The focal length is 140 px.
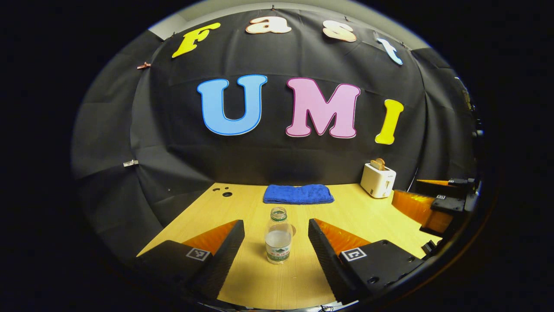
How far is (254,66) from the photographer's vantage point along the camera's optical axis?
18.31 inches

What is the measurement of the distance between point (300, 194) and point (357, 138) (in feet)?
1.398

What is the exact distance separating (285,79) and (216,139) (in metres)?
0.431

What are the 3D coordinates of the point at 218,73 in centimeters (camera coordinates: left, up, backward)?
(27.6, 43.0, -46.8)

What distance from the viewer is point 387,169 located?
0.603 m

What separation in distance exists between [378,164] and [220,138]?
2.652 ft

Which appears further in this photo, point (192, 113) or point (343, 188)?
point (343, 188)

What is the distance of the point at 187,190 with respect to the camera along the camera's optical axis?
0.645 m

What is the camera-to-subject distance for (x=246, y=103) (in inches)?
21.03

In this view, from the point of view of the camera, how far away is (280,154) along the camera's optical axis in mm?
644

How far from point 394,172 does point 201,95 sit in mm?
1035

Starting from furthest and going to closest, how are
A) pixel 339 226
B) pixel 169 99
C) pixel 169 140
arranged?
pixel 169 140 → pixel 169 99 → pixel 339 226

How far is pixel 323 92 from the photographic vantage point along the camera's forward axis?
20.36 inches

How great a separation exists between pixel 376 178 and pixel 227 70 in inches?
36.09

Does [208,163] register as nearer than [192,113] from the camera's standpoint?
No

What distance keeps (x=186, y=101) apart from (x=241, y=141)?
0.371 metres

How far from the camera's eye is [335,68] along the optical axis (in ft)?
1.527

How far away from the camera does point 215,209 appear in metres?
0.511

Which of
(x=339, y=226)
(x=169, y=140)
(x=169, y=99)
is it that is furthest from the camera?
(x=169, y=140)

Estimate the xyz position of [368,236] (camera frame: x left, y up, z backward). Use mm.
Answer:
(-299, -298, -328)

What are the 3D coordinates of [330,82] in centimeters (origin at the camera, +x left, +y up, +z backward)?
(-21.8, 37.8, -49.8)

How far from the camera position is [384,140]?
2.037 feet
